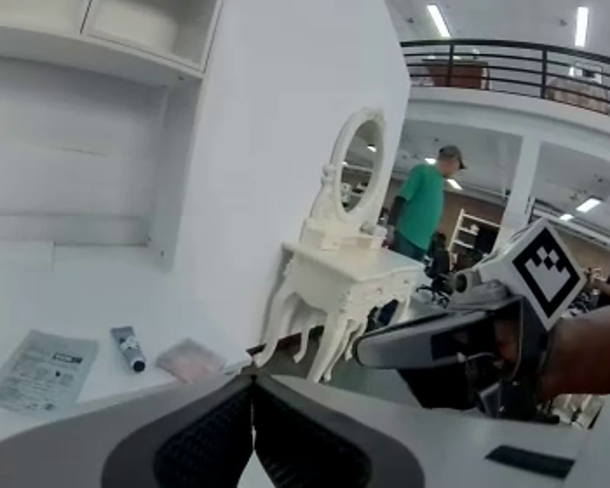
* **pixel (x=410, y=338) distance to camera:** 19 cm
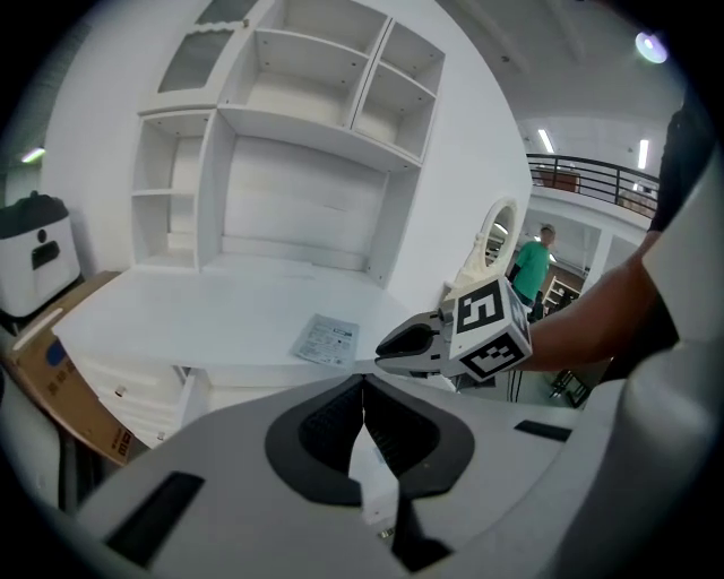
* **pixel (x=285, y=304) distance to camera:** 42 cm
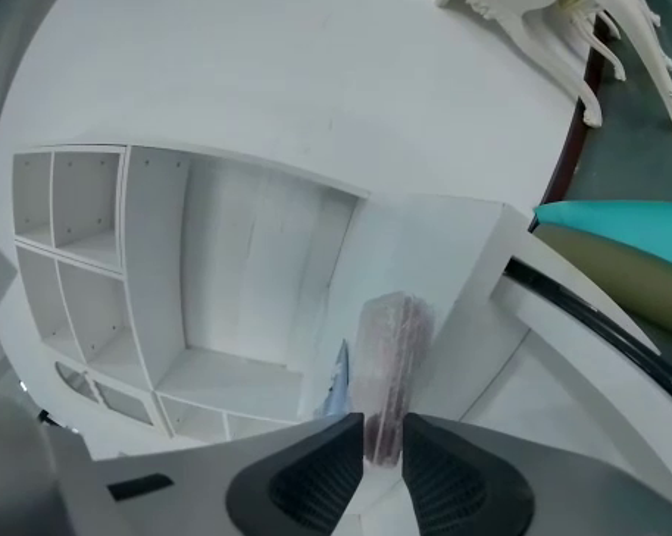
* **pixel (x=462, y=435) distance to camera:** 6 cm
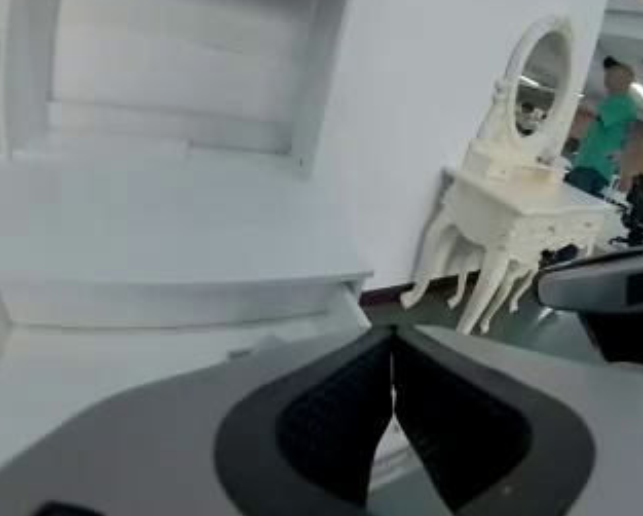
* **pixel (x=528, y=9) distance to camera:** 87 cm
